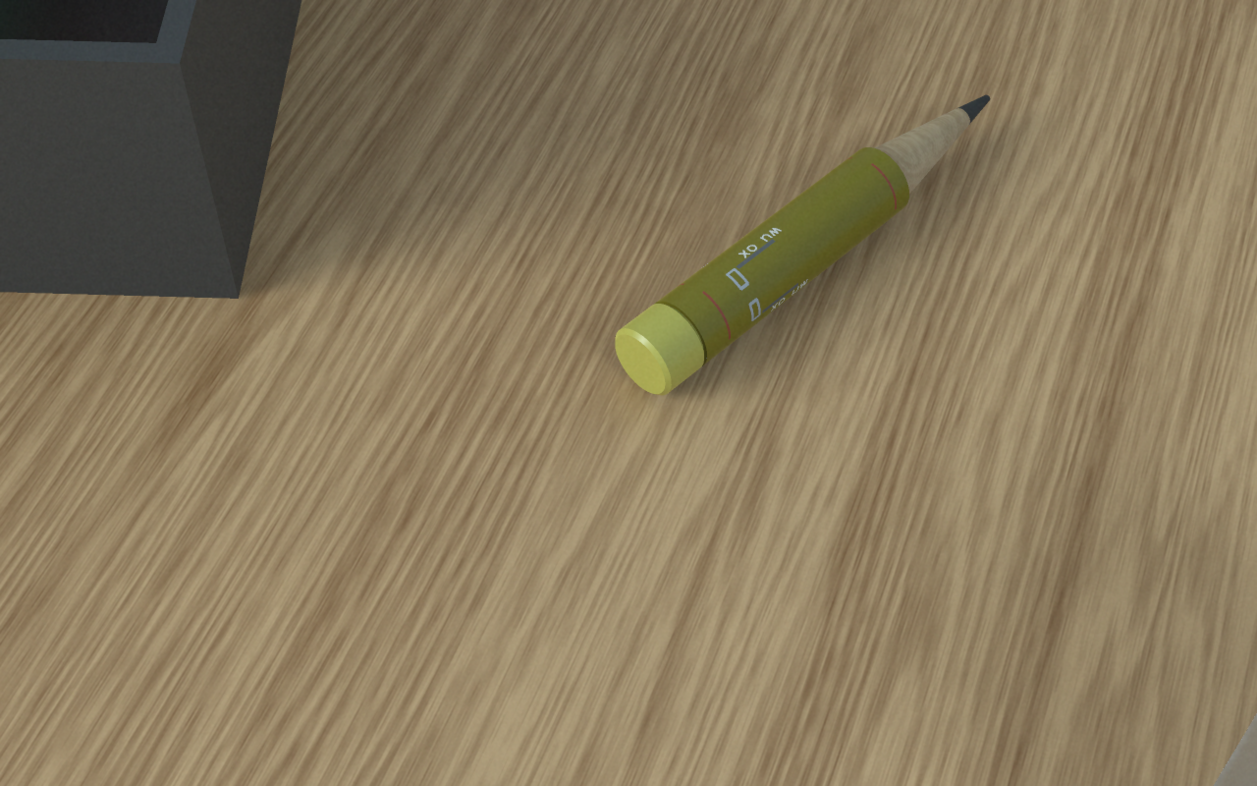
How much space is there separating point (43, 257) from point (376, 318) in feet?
0.259

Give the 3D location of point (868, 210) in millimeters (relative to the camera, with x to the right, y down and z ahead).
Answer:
(58, -44, 435)

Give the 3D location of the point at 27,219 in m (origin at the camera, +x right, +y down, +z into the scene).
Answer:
(-0.138, -0.040, 0.415)

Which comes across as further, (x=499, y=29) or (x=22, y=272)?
(x=499, y=29)

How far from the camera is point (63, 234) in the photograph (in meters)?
0.418

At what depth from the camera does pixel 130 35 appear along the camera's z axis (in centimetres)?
48.7

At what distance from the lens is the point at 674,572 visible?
1.275 feet

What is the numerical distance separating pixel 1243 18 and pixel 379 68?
238mm

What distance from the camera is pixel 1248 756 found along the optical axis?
31.2cm

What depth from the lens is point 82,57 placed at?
1.234 feet

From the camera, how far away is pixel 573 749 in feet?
1.191

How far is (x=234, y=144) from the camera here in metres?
0.426

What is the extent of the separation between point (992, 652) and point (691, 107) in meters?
0.173

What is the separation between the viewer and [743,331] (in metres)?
0.420

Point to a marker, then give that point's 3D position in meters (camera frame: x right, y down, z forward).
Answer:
[782,254], at (0.036, -0.032, 0.422)

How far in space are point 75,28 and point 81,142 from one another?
10.9 cm

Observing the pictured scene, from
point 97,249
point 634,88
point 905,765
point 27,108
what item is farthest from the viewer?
point 634,88

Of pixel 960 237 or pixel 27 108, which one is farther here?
pixel 960 237
